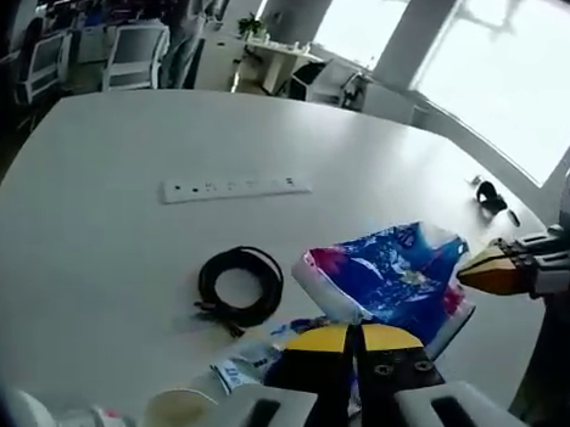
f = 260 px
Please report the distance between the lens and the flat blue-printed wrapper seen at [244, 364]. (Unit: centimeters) 23.6 centimeters.
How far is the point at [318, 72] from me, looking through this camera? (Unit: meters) The camera is 2.263 meters from the point at [318, 72].
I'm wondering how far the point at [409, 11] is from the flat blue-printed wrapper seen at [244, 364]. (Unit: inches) Around 136.0 inches, point to point.
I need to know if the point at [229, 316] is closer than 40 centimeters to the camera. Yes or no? Yes
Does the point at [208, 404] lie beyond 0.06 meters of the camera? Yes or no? Yes
